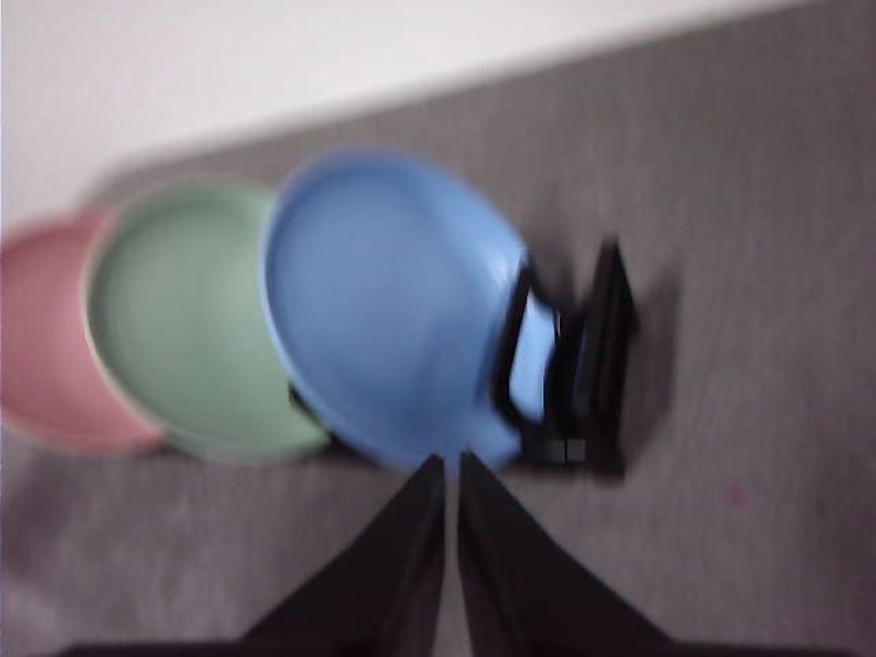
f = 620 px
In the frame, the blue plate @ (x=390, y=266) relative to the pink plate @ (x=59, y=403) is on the right.
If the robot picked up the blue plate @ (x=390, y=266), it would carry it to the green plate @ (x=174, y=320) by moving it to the left in the frame.
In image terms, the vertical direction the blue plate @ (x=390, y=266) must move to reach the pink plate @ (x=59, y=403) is down.
